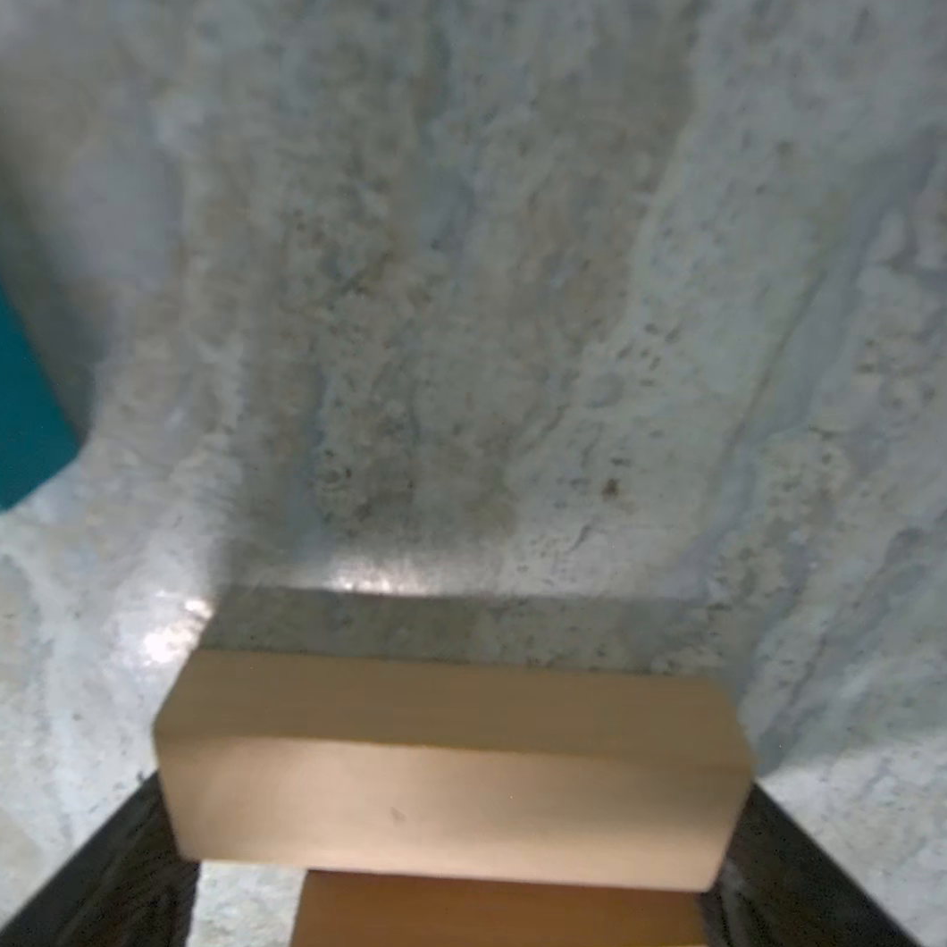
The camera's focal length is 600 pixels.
Q: Tell me the distance from the camera to the tan wooden block located at (353, 765). Reply in plain English.
A: Depth: 74 mm.
Q: What is the longest measurement of the tan wooden block located at (353, 765)? Reply in plain English.
A: About 72 mm.
